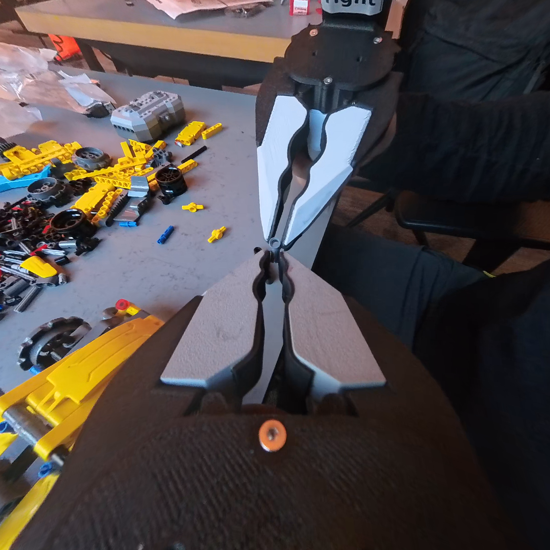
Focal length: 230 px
Operator: Tell me the distance from the camera to the spot at pixel (222, 285). In m, please. Number only.
Robot: 0.102
Operator: Tell me the distance from the camera to the spot at pixel (431, 297). In m, please. Number only.
Robot: 0.289
Operator: Tell me the distance from the camera to the spot at pixel (379, 135). In m, please. Number only.
Robot: 0.143
Operator: Tell me the distance from the camera to the spot at pixel (204, 164). In m, please. Number only.
Robot: 0.311
Operator: Tell me the distance from the camera to the spot at pixel (74, 153). In m, please. Number only.
Robot: 0.283
Operator: Tell me the distance from the camera to the spot at pixel (376, 176). In m, please. Number only.
Robot: 0.278
